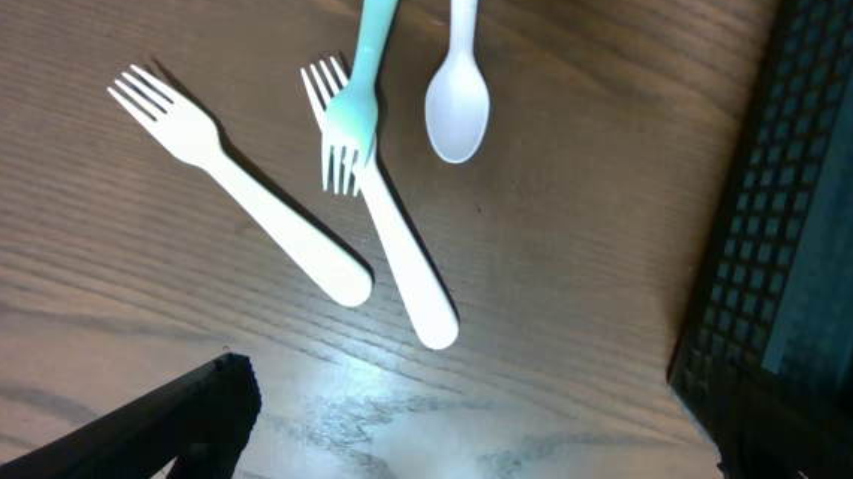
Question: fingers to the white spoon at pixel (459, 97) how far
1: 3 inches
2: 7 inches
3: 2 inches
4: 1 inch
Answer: 2

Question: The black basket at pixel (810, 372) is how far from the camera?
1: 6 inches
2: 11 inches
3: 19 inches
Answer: 2

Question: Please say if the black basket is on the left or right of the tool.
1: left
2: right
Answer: 2

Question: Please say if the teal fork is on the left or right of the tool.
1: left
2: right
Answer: 1

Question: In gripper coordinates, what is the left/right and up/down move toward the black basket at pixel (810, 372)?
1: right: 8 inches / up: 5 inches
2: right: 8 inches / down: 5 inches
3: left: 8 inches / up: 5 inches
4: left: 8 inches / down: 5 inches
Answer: 2

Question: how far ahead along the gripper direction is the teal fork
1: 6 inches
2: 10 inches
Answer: 1

